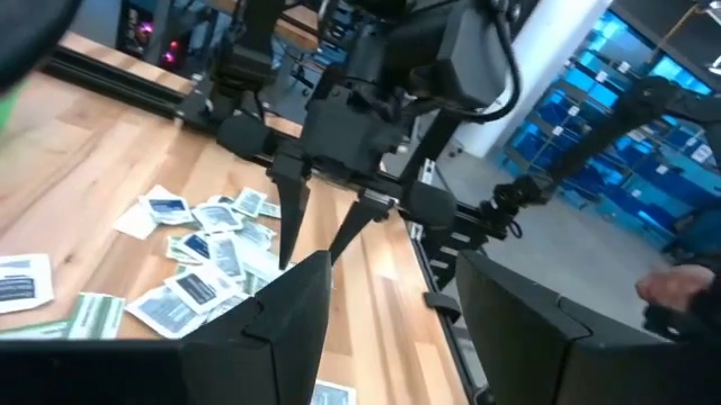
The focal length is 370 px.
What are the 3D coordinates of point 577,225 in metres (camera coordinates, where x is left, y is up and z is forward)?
(-2.534, -0.233, 4.283)

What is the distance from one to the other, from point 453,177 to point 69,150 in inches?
130.22

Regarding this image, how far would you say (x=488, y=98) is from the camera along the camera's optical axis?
23.4 centimetres

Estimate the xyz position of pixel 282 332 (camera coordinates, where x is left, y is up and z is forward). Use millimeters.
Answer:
(14, -22, 62)

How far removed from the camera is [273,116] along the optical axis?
75.7cm

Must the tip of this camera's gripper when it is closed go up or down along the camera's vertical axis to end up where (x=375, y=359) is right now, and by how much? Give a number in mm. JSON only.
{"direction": "down", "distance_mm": 147}

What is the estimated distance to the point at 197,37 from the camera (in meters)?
2.52

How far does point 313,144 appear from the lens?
238mm

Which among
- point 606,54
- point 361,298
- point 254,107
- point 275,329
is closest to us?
point 275,329

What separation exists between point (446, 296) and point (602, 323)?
1.603 feet

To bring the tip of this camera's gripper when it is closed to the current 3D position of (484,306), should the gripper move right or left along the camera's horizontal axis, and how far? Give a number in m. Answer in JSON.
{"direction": "right", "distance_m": 0.019}

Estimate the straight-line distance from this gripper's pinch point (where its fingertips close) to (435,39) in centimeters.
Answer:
17.6

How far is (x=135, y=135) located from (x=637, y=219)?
5.65 meters

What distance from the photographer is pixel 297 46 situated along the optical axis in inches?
66.40

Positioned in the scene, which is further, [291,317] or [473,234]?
[473,234]

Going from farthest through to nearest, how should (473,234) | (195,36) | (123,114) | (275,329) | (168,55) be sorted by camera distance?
(195,36) > (168,55) > (473,234) > (123,114) > (275,329)

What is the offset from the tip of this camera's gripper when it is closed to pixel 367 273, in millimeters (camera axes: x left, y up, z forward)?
(3, -75, 395)

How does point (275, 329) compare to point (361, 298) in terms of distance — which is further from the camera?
point (361, 298)

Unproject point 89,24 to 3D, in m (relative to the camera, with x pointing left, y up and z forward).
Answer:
(1.960, 1.305, 2.587)

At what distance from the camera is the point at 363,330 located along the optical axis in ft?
1.37

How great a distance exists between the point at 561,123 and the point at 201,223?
4444 mm

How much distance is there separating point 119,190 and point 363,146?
1.098 ft

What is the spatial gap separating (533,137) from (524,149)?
16.0 centimetres

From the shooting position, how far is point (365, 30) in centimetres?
28.8

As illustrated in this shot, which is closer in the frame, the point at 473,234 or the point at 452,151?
the point at 473,234

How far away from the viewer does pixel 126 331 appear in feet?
0.97

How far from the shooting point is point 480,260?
9.7 centimetres
